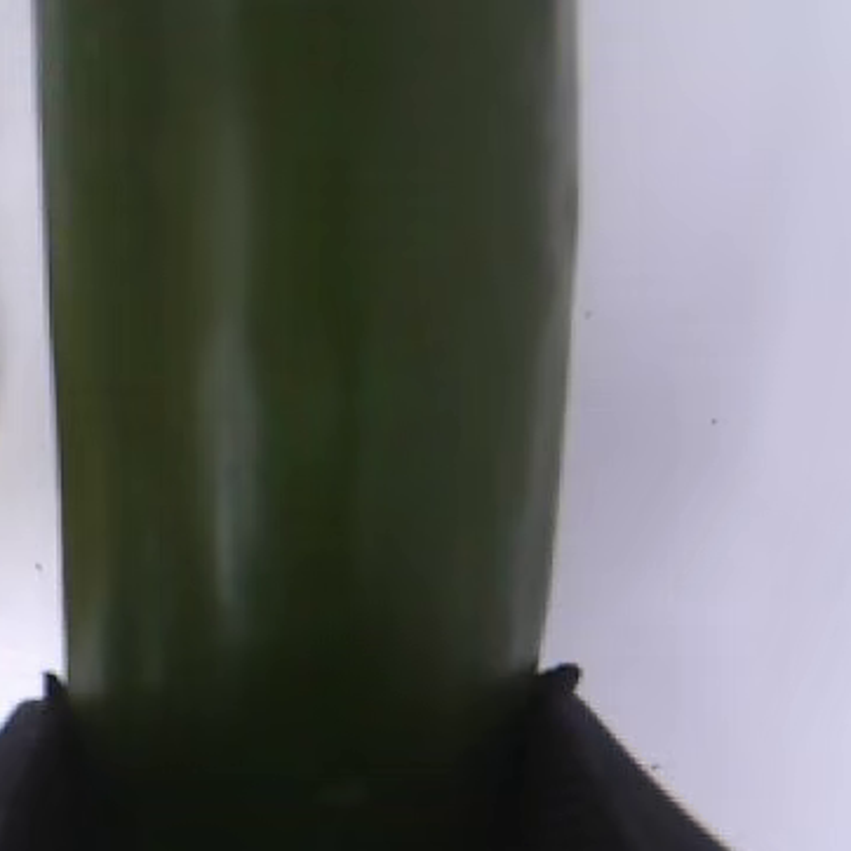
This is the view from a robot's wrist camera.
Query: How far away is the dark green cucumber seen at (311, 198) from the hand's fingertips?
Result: 2.4 in
